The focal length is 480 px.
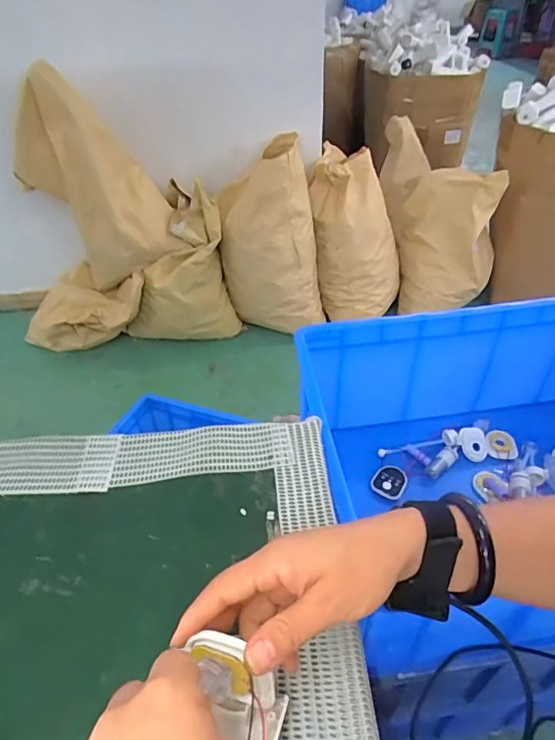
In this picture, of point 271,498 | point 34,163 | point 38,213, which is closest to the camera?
point 271,498

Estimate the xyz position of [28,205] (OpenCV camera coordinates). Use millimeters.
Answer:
(-1071, -708, 2053)

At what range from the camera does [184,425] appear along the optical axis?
1.254 meters

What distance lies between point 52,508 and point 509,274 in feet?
5.275

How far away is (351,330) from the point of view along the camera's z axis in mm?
713

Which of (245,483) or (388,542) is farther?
(245,483)

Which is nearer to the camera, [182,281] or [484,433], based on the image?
[484,433]

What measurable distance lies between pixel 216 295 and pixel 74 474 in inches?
51.25

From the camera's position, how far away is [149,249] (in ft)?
5.156

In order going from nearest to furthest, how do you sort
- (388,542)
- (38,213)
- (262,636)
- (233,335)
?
1. (262,636)
2. (388,542)
3. (233,335)
4. (38,213)

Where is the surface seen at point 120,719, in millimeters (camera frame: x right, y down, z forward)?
(-63, 139, 191)

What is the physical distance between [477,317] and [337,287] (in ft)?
3.295

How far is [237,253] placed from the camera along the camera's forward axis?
1616 millimetres

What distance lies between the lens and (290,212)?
1.526 meters

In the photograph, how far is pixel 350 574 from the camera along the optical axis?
0.279 metres

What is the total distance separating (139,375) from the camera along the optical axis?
1.634m

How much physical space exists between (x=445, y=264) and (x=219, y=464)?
142.2cm

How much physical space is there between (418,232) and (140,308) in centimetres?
102.4

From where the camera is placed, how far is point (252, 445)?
0.478 m

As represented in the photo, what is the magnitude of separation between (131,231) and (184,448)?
125.7cm

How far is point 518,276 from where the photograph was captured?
161.3 centimetres

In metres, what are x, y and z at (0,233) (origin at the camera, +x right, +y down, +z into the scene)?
(-1.236, -0.609, 2.134)

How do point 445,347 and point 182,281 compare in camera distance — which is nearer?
point 445,347
